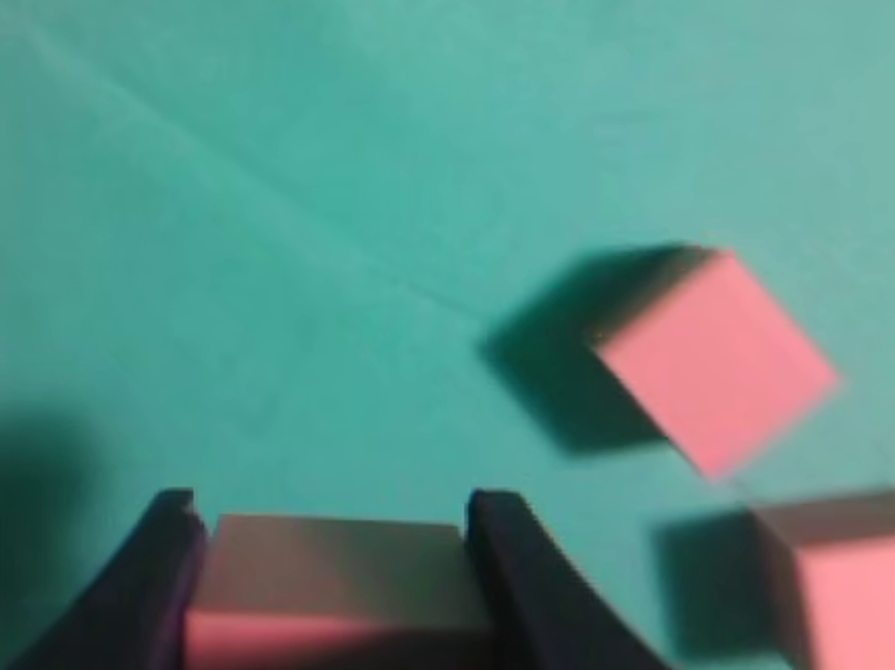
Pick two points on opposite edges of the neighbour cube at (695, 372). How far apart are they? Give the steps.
Actual span: about 3.0 cm
Edge pixels: (649, 413), (776, 302)
Apparent span = sqrt((776 - 649)^2 + (413 - 302)^2) = 169 px
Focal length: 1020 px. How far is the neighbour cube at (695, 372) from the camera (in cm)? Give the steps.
Depth = focal length * actual span / apparent span = 1020 * 3.0 / 169 = 18.1 cm
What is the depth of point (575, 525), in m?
0.219
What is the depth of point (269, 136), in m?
0.222
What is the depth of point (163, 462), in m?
0.228
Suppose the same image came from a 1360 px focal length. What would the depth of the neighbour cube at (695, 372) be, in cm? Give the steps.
Depth = focal length * actual span / apparent span = 1360 * 3.0 / 169 = 24.1 cm
